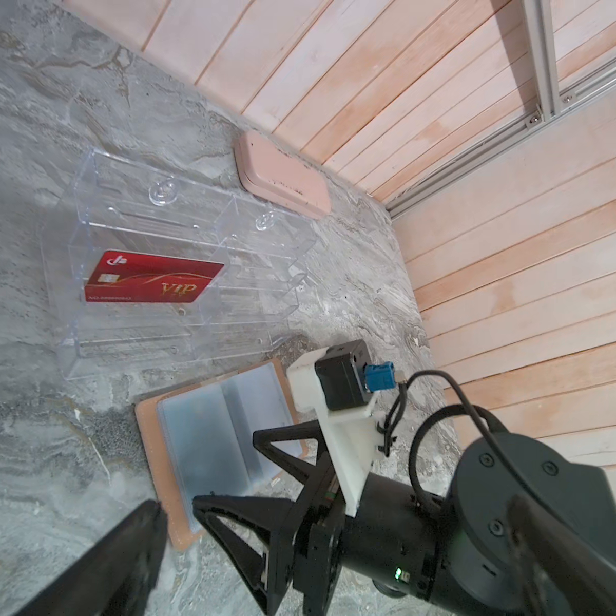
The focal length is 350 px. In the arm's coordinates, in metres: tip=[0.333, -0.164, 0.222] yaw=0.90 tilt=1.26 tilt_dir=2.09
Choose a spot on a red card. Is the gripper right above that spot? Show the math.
Red card: at (132, 276)
Where the gripper would land: (73, 545)
Gap right in the image ≈ -0.036 m, after correcting for the viewing angle (in raw pixels, the point is right of the landing spot)
Gap up in the image ≈ 0.141 m
Image right, in the arm's axes = (cos(yaw), sin(yaw)) = (cos(0.90), sin(0.90)) = (0.622, 0.783)
Image up, in the arm's axes = (-sin(yaw), cos(yaw)) = (-0.783, 0.622)
Move = gap right × image right + gap up × image up = -0.036 × (0.622, 0.783) + 0.141 × (-0.783, 0.622) = (-0.133, 0.060) m
New position = tip + move = (0.333, -0.164) + (-0.133, 0.060) = (0.200, -0.104) m
Length of the move = √((-0.133)² + 0.060²) = 0.146 m
Lined up (within 0.02 m)? 0.146 ≥ 0.02, so no
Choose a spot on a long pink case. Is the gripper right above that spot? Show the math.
Long pink case: at (276, 176)
Where the gripper would land: (73, 545)
Gap right in the image ≈ 0.075 m
Gap up in the image ≈ 0.382 m
Image right, in the arm's axes = (cos(yaw), sin(yaw)) = (cos(0.90), sin(0.90)) = (0.622, 0.783)
Image up, in the arm's axes = (-sin(yaw), cos(yaw)) = (-0.783, 0.622)
Move = gap right × image right + gap up × image up = 0.075 × (0.622, 0.783) + 0.382 × (-0.783, 0.622) = (-0.252, 0.296) m
New position = tip + move = (0.333, -0.164) + (-0.252, 0.296) = (0.081, 0.132) m
Length of the move = √((-0.252)² + 0.296²) = 0.389 m
Lined up (within 0.02 m)? 0.389 ≥ 0.02, so no
